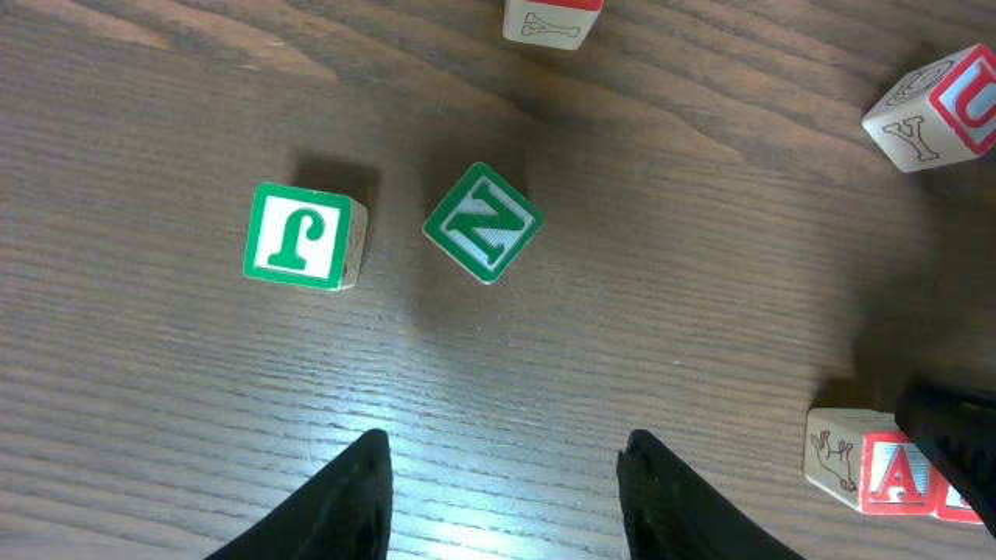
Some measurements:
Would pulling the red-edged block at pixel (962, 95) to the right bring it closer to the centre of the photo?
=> no
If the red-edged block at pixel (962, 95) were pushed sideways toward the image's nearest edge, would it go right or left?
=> right
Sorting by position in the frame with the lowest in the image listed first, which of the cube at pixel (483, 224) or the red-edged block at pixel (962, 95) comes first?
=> the cube
